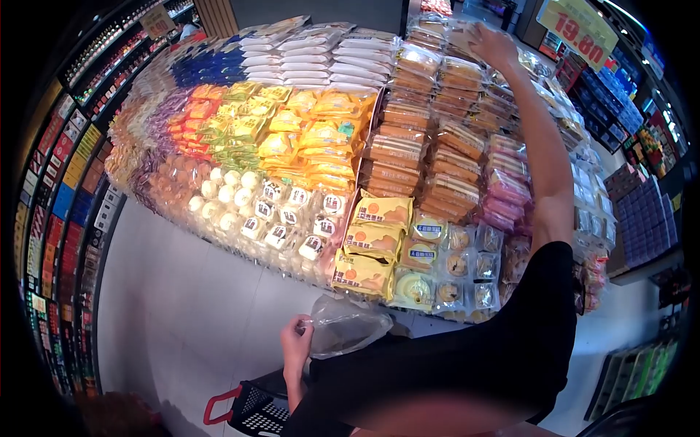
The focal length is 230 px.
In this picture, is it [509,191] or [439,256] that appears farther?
[439,256]

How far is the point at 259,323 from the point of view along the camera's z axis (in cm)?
137.8

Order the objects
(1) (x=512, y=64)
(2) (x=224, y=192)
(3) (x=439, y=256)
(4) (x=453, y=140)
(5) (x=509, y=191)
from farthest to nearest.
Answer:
(2) (x=224, y=192), (3) (x=439, y=256), (4) (x=453, y=140), (5) (x=509, y=191), (1) (x=512, y=64)

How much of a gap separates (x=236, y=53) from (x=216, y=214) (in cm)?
53.0

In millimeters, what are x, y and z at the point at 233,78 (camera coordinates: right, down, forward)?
(-430, -495, 584)

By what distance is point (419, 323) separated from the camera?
59.05 inches

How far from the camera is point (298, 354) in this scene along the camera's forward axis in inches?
16.24

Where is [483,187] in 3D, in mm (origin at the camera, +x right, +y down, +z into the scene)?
(297, -76, 465)

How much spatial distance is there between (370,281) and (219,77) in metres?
0.859

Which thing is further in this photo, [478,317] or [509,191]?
[478,317]

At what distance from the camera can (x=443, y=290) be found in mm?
505

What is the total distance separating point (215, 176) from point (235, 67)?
1.281 ft

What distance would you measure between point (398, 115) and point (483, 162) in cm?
24.5

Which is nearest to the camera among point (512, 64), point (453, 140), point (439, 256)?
point (512, 64)

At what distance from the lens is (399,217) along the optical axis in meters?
0.529

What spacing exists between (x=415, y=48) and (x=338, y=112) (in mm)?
278

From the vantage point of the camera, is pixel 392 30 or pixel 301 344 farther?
pixel 392 30

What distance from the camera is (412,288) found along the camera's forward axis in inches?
19.30

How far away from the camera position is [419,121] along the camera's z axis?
0.510 metres

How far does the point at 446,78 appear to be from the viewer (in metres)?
0.456

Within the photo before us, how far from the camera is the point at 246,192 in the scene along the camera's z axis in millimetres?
637

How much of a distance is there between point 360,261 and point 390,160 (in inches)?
9.66

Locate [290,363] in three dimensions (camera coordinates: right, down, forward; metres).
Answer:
(-0.144, 0.315, 0.403)
